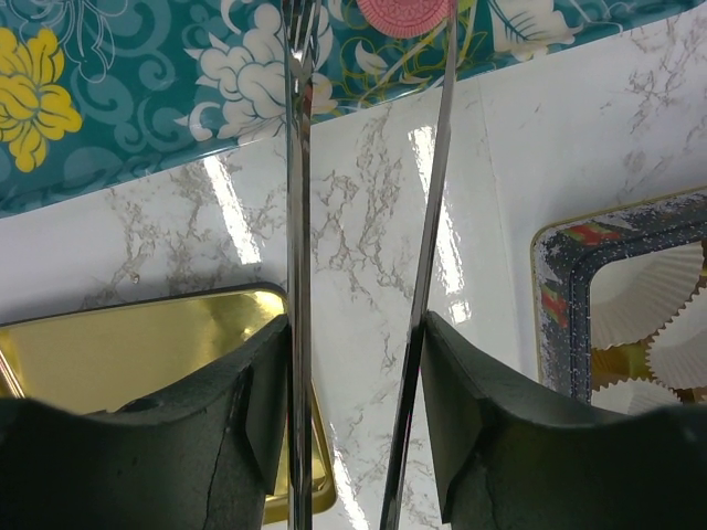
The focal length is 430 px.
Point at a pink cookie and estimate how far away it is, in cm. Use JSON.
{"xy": [401, 19], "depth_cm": 18.6}
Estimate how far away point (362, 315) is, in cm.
25.6
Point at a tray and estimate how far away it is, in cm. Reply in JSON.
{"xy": [122, 91], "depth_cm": 19.5}
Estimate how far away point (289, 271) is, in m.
0.242
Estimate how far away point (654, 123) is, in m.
0.232
